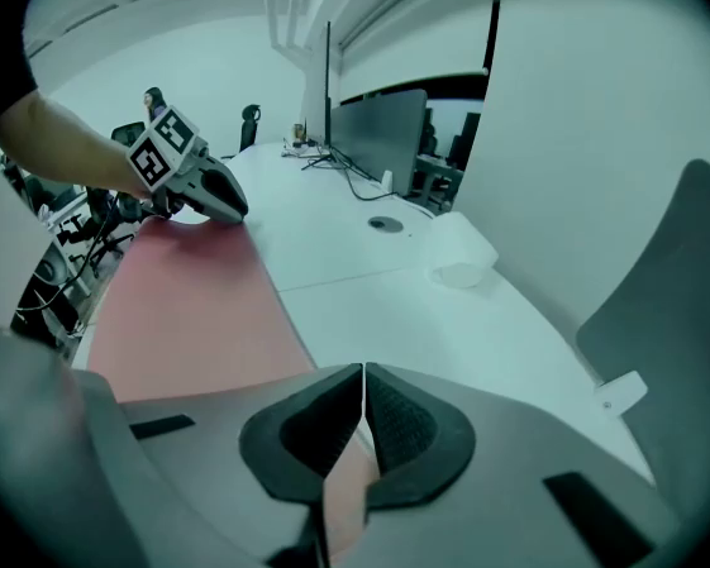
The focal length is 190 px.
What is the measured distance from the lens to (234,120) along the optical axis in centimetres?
173.4

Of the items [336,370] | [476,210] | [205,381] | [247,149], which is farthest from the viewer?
[247,149]

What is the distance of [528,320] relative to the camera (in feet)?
0.627

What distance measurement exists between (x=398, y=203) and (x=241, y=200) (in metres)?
0.339

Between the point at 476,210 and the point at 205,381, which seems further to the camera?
the point at 476,210

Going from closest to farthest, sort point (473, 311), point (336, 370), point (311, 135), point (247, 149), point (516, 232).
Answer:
1. point (336, 370)
2. point (473, 311)
3. point (516, 232)
4. point (311, 135)
5. point (247, 149)

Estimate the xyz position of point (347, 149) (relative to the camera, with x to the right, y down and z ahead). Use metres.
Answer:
(-0.037, -0.562, 0.693)

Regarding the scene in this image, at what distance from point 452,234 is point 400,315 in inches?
6.07

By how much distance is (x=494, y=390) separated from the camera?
0.446 ft

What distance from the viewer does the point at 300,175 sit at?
579mm

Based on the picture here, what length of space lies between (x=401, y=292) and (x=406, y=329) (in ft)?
0.164

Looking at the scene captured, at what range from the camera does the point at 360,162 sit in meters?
0.606

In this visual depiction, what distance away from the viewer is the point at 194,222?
31.2cm

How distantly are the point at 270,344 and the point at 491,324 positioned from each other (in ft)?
0.761

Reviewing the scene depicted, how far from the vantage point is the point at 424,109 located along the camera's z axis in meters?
0.281

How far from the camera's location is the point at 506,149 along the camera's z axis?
35.8 cm

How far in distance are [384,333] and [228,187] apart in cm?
33.2

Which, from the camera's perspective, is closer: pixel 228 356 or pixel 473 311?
pixel 228 356

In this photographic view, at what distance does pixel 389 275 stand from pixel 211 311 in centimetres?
20.7

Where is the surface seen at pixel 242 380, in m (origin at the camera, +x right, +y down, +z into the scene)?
(-0.090, 0.078, 0.134)

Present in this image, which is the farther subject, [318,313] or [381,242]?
[381,242]

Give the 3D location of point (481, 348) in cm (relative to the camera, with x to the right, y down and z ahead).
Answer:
(12.7, 6.7, 16.7)

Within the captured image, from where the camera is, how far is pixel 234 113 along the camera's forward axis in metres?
1.672
